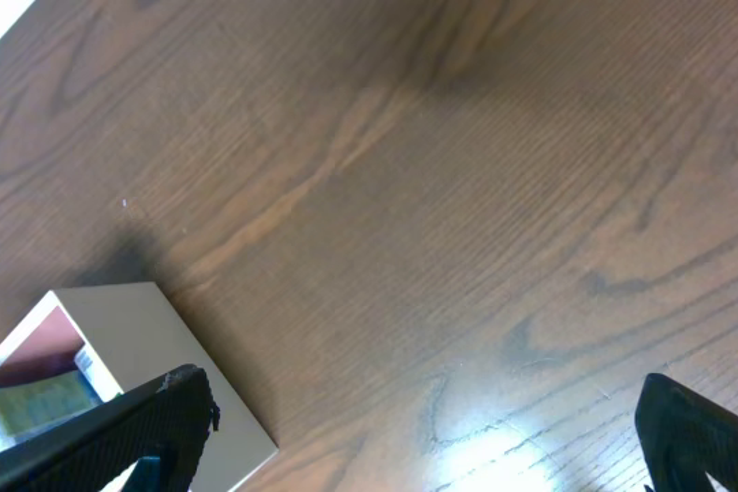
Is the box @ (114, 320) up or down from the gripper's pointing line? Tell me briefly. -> Move the gripper down.
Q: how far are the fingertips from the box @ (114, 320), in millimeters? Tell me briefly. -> 330 mm from the fingertips.
